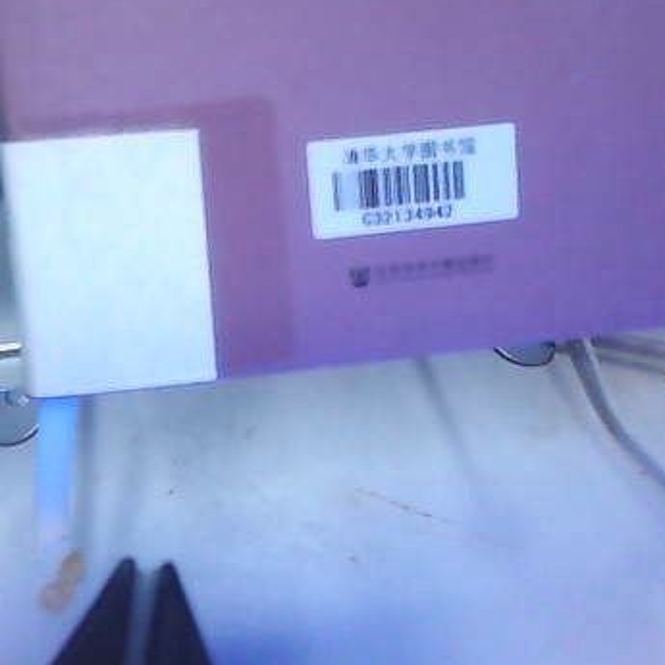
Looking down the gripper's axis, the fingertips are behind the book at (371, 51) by 3.4in.
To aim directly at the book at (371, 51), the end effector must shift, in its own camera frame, up.
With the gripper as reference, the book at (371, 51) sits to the right.
